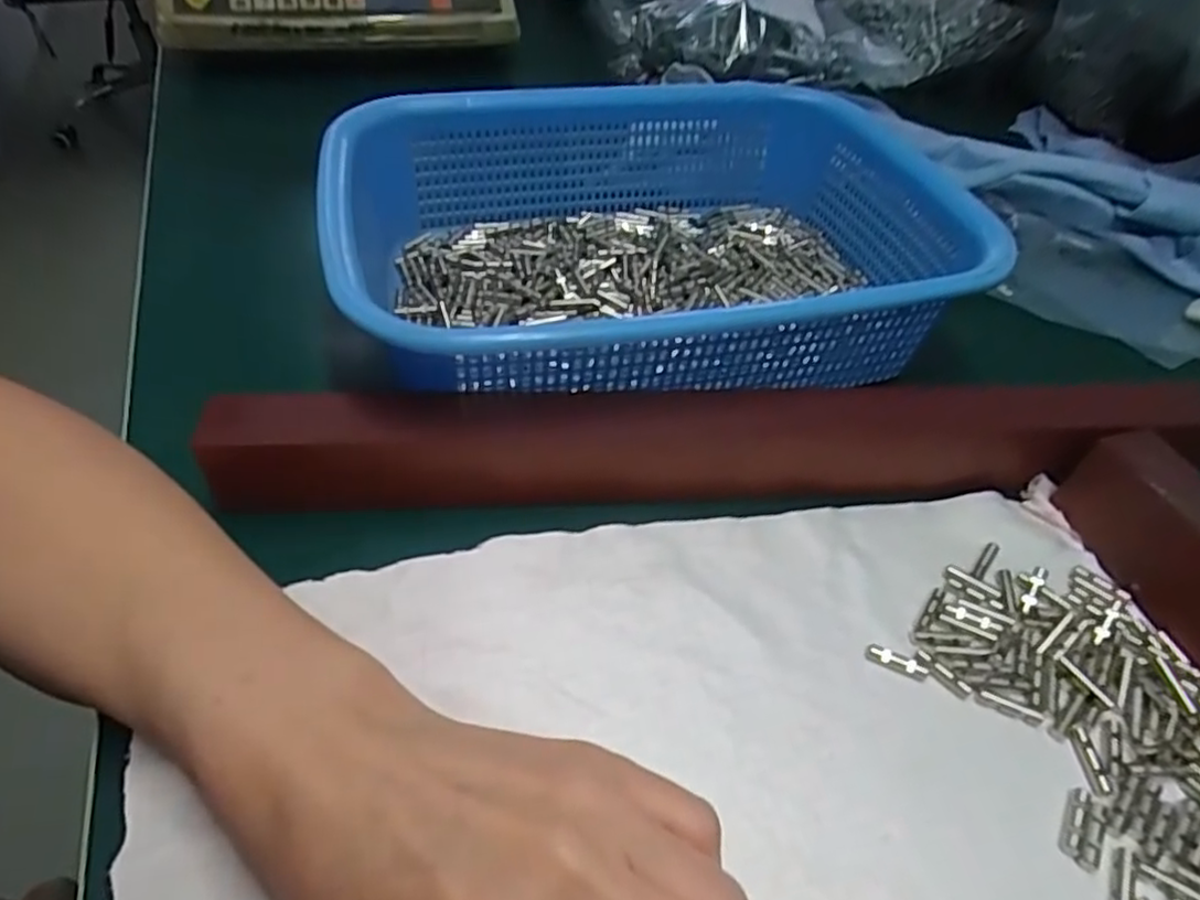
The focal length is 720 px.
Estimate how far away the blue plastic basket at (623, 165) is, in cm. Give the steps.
Endpoints: (316, 247), (1007, 229)
Actual size: about 33.4 cm
Apparent size = sqrt((1007 - 316)^2 + (247 - 229)^2) = 691 px
Depth = focal length * actual size / apparent size = 720 * 33.4 / 691 = 34.8 cm
